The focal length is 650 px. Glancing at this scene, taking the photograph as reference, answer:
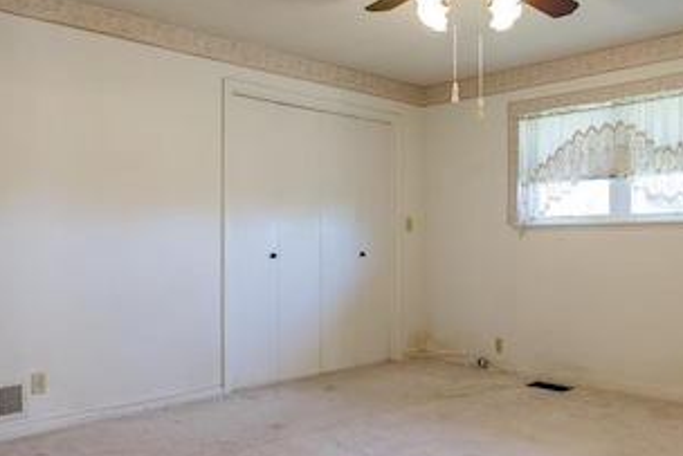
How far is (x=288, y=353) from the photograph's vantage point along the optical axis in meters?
4.97

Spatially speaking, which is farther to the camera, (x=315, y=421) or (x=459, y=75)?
(x=459, y=75)

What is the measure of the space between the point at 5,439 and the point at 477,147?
12.3 ft

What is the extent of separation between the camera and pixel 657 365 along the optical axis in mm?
4017

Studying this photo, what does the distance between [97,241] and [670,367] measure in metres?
3.66

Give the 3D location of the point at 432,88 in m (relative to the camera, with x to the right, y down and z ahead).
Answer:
(0.84, -1.23, 5.70)

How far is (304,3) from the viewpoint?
12.4ft

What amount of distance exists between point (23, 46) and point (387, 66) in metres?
2.39

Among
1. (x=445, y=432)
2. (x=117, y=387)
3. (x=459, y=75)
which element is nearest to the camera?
(x=445, y=432)

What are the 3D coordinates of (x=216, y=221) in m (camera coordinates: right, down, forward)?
(-0.81, -0.04, 4.61)

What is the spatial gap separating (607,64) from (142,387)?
3760 millimetres

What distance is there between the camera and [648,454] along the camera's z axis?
9.69 feet

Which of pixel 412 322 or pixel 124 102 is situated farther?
pixel 412 322

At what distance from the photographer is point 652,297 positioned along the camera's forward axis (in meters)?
4.06

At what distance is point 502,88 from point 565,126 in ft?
2.26

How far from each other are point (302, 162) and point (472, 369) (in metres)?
2.13

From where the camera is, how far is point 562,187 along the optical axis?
4647 millimetres

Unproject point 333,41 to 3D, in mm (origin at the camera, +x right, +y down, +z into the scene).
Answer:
(-17, -1257, 4495)

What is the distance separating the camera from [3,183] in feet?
12.4

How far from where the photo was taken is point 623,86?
14.0 feet

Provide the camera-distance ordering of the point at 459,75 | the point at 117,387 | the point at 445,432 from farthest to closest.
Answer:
1. the point at 459,75
2. the point at 117,387
3. the point at 445,432

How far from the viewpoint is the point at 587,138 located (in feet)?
14.7

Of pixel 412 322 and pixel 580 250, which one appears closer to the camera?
pixel 580 250
